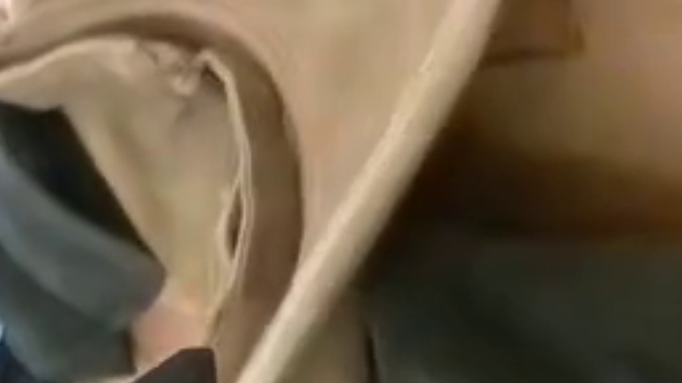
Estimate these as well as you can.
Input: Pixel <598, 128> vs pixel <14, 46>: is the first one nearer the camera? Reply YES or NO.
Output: YES
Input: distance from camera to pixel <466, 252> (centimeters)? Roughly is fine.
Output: 17 cm
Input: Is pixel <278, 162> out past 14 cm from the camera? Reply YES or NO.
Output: YES
